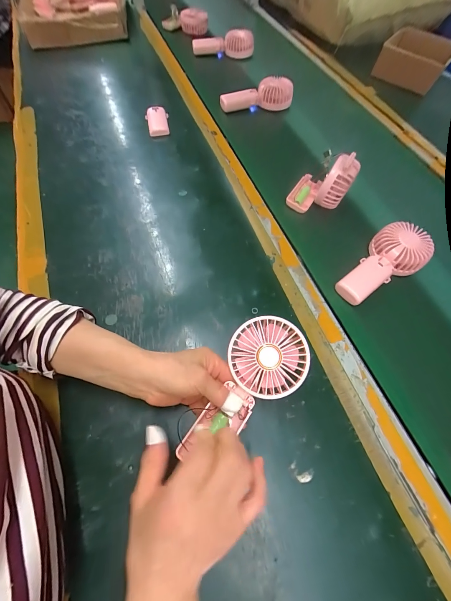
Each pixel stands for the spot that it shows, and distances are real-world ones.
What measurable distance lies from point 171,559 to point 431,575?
0.901 ft

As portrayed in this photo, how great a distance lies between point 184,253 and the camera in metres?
0.418

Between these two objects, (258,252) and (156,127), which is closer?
(258,252)

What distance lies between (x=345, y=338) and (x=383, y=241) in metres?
0.187

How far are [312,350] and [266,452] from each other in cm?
14.0

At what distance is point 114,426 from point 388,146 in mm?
923

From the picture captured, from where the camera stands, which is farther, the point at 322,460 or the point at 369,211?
the point at 369,211

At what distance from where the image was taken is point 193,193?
1.605 feet

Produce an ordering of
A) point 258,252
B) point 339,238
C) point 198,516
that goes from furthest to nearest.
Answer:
point 339,238
point 258,252
point 198,516

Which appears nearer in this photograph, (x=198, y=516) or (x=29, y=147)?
(x=198, y=516)

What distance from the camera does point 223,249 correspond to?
16.98 inches

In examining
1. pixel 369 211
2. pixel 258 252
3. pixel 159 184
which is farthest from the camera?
pixel 369 211

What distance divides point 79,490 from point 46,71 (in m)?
0.984

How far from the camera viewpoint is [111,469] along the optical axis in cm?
28.3

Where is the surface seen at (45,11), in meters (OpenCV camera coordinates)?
(-0.667, -1.075, 0.940)

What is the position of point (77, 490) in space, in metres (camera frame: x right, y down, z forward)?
(-0.160, 0.204, 0.272)

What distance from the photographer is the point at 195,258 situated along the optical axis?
16.32 inches

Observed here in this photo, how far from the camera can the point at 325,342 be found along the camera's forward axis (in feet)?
1.160

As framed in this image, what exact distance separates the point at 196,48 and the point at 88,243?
73.8 centimetres

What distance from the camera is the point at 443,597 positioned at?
0.245 metres

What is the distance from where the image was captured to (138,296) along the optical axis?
381 mm

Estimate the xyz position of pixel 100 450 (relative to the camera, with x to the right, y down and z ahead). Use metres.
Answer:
(-0.143, 0.172, 0.290)

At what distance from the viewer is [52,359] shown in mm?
275
